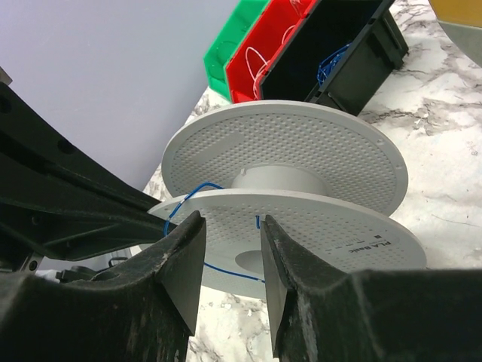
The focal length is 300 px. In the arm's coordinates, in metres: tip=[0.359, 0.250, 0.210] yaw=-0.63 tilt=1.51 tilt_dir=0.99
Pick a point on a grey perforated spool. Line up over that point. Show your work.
Grey perforated spool: pixel (320, 139)
Going straight down, the gripper lands at: (383, 295)
Gap right in the picture ≈ 0.040 m (as if seen from straight overhead; perspective puts the point's pixel left of the landing spot)
Gap up in the picture ≈ 0.056 m
Picture right, in the arm's axes = (cos(yaw), sin(yaw)) = (cos(-0.63), sin(-0.63)) = (0.808, -0.589)
Picture up, in the arm's axes = (-sin(yaw), cos(yaw)) = (0.589, 0.808)
Move = gap right * picture right + gap up * picture up = 0.040 * (0.808, -0.589) + 0.056 * (0.589, 0.808) = (0.065, 0.022) m
Target = tip + move = (0.359, 0.250) + (0.065, 0.022) = (0.424, 0.272) m
Distance to move = sqrt(0.065^2 + 0.022^2) = 0.069 m
Lined up to begin with (within 0.02 m)? 0.069 >= 0.02, so no
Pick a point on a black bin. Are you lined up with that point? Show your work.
Black bin: pixel (335, 23)
Going straight down, the gripper lands at: (383, 295)
Gap right in the picture ≈ 0.054 m (as if seen from straight overhead; perspective puts the point's pixel left of the landing spot)
Gap up in the picture ≈ 0.336 m
Picture right, in the arm's axes = (cos(yaw), sin(yaw)) = (cos(-0.63), sin(-0.63)) = (0.808, -0.589)
Picture up, in the arm's axes = (-sin(yaw), cos(yaw)) = (0.589, 0.808)
Move = gap right * picture right + gap up * picture up = 0.054 * (0.808, -0.589) + 0.336 * (0.589, 0.808) = (0.242, 0.240) m
Target = tip + move = (0.359, 0.250) + (0.242, 0.240) = (0.601, 0.490) m
Distance to move = sqrt(0.242^2 + 0.240^2) = 0.341 m
Lined up (within 0.02 m)? 0.341 >= 0.02, so no
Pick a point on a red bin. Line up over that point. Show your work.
Red bin: pixel (283, 15)
Going straight down, the gripper lands at: (383, 295)
Gap right in the picture ≈ -0.012 m
Gap up in the picture ≈ 0.432 m
Picture right, in the arm's axes = (cos(yaw), sin(yaw)) = (cos(-0.63), sin(-0.63)) = (0.808, -0.589)
Picture up, in the arm's axes = (-sin(yaw), cos(yaw)) = (0.589, 0.808)
Move = gap right * picture right + gap up * picture up = -0.012 * (0.808, -0.589) + 0.432 * (0.589, 0.808) = (0.245, 0.356) m
Target = tip + move = (0.359, 0.250) + (0.245, 0.356) = (0.604, 0.606) m
Distance to move = sqrt(0.245^2 + 0.356^2) = 0.432 m
Lined up to begin with (within 0.02 m)? 0.432 >= 0.02, so no
